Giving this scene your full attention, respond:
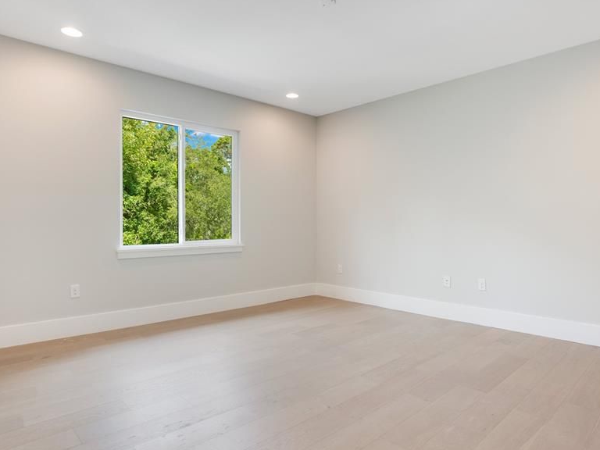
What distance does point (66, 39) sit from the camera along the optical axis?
3.29 metres

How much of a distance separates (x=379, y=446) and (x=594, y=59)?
3.46 meters

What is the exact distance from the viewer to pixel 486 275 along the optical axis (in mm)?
3857

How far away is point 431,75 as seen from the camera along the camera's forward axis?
13.0 feet

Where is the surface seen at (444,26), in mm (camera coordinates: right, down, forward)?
(1069, -1469, 2935)

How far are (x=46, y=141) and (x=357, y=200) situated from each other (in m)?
3.35

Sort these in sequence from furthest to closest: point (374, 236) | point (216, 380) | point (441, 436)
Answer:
1. point (374, 236)
2. point (216, 380)
3. point (441, 436)

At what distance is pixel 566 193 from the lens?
3.36m

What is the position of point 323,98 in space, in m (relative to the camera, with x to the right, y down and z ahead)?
(0.29, -1.50, 4.71)

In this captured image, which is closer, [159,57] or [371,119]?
[159,57]

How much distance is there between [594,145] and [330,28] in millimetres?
2358

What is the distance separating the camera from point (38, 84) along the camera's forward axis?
3.40 meters

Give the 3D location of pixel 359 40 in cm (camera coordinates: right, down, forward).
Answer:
(48, -148, 319)

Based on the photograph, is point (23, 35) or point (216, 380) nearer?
point (216, 380)

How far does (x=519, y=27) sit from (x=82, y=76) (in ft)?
12.0

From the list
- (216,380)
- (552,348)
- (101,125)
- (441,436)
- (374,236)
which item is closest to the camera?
(441,436)

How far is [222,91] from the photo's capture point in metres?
4.58

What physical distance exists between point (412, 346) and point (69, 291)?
9.86ft

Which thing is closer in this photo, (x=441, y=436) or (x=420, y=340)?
(x=441, y=436)

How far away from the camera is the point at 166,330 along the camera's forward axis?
3712 millimetres

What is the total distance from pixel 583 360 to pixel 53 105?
4.72m

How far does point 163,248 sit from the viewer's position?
4.12 meters

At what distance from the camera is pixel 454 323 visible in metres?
3.91
